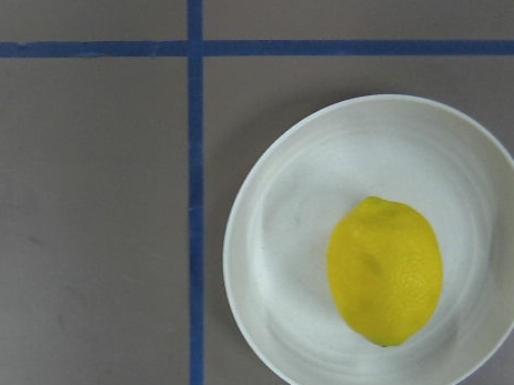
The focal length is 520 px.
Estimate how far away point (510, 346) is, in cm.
36.1
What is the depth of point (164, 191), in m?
0.345
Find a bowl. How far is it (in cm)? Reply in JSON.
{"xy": [407, 149], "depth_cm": 33.7}
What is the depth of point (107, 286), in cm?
35.3
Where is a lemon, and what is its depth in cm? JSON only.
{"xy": [385, 265], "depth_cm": 28.7}
